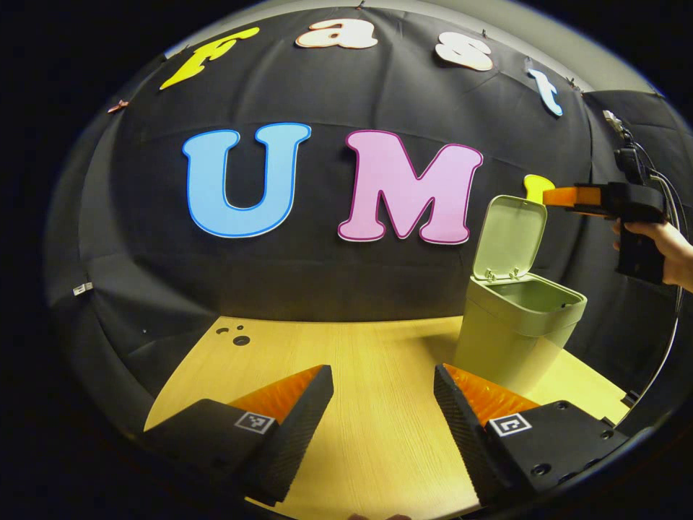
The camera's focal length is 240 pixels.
The distance from the camera to the spot at <502, 281> is 41 centimeters.
The straight-line distance between the spot at <502, 281> and the spot at <279, 315> is 60 centimeters.
The estimated depth of the spot at <287, 419> from the camera is 8 centimeters.
Relative to the camera, the spot at <515, 351> sits at a depth of 26 centimeters.
The spot at <267, 347> lies at roughly 56 centimeters from the camera.
The real-world distance between the spot at <249, 315> and the spot at <267, 347> is approximately 15 centimeters.
